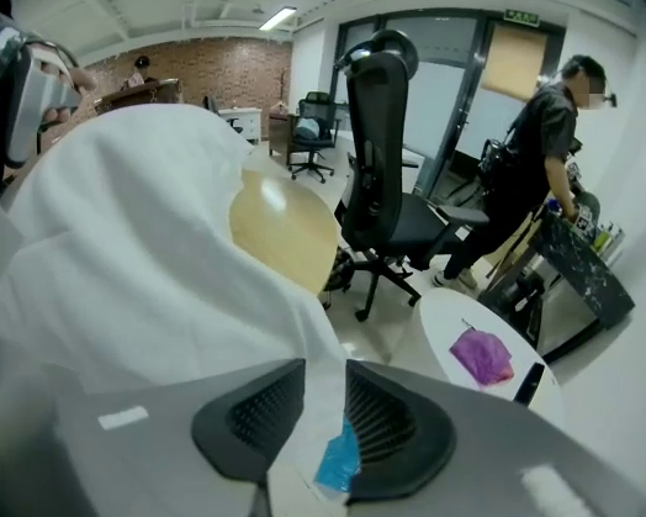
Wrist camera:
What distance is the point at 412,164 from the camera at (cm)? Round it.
91 centimeters.
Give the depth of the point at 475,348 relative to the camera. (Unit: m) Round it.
0.40 meters.
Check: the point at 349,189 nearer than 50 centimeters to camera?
Nope.
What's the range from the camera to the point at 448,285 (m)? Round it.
1.21 meters.
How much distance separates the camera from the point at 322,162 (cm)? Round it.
269 centimeters.
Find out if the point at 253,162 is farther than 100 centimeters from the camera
Yep.
